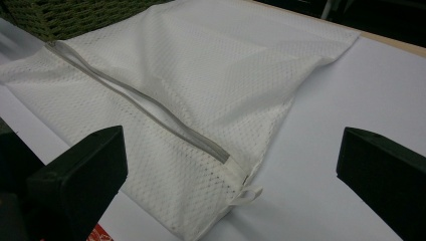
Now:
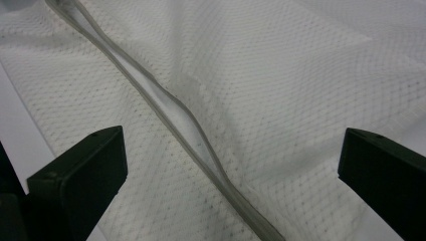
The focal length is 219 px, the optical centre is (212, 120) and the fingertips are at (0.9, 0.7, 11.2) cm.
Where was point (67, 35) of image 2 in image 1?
[64, 69]
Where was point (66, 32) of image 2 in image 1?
[64, 66]
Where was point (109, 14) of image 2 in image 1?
[93, 53]
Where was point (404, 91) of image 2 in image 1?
[288, 70]
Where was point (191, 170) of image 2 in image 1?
[162, 133]
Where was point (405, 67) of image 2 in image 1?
[288, 59]
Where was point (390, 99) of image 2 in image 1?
[281, 75]
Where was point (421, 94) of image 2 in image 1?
[297, 70]
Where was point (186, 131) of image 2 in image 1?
[156, 113]
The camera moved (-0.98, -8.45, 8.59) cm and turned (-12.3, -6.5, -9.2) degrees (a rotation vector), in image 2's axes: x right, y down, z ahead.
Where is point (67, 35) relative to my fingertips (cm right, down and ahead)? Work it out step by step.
Same point in image 1: (64, 69)
Lens distortion: small
Corrected for the turn = (64, 69) rotated by (12.3, 6.5, 9.2) degrees = (101, -1)
Parallax in y = -1 - 35 = -36 px
Pixels from centre = -1 - 120 = -121 px
Depth = (focal length × move down - pixels from centre × move ahead) / parallax = (219 × (-8.45) - (-121) × 8.59) / (-36) = (-1850.55 - (-1039.39)) / (-36) = -811.16 / (-36) = 22.5 cm
Right of the camera = (x - centre x) × depth / focal length = (67 - 212) × 22.5 / 219 = -14.9 cm
Down from the camera = (y - centre y) × depth / focal length = (35 - 120) × 22.5 / 219 = -8.7 cm
From the fingertips = (right, down, depth) - fingertips = (-14.9, -8.7, 22.5) - (0.9, 0.7, 11.2) = (-15.8, -9.4, 11.3) cm
If I closed now, would that point be between the fingertips? no
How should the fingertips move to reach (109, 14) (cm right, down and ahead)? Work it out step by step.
Same point in image 1: (93, 53)
Lens distortion: small
Corrected for the turn = (93, 53) rotated by (12.3, 6.5, 9.2) degrees = (130, -15)
Parallax in y = -15 - 14 = -29 px
Pixels from centre = -15 - 120 = -135 px
Depth = (focal length × move down - pixels from centre × move ahead) / parallax = (219 × (-8.45) - (-135) × 8.59) / (-29) = (-1850.55 - (-1159.65)) / (-29) = -690.9 / (-29) = 23.8 cm
Right of the camera ≈ -11.4 cm
Down from the camera ≈ -11.6 cm
From the fingertips = (right, down, depth) - fingertips = (-11.4, -11.6, 23.8) - (0.9, 0.7, 11.2) = (-12.3, -12.3, 12.6) cm
If I closed now, would that point be between the fingertips? no
